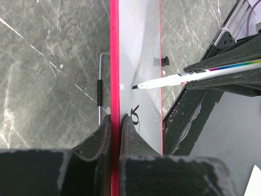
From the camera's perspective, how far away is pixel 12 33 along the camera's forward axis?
0.290 metres

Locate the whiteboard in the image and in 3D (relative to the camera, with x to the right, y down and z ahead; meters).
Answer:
(138, 41), at (0.008, -0.059, 0.184)

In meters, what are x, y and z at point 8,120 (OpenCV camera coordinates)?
(-0.200, 0.036, 0.282)

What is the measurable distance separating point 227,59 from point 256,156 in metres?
0.658

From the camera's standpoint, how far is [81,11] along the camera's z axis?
1.147 ft

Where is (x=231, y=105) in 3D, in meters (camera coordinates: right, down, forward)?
(0.329, 0.023, 0.574)

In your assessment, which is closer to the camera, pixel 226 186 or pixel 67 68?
pixel 226 186

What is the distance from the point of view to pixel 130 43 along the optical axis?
6.41 inches

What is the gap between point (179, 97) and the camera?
474 millimetres

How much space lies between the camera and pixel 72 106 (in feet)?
1.090

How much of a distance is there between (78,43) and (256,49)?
0.295m

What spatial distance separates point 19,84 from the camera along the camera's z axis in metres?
0.292

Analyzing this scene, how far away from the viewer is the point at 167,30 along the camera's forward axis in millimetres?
457

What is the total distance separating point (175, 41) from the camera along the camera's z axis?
1.541 feet

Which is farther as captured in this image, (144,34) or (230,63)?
(144,34)

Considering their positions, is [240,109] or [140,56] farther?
[240,109]

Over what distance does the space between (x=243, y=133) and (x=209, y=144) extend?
0.593 feet

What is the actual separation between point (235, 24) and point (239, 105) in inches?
10.99
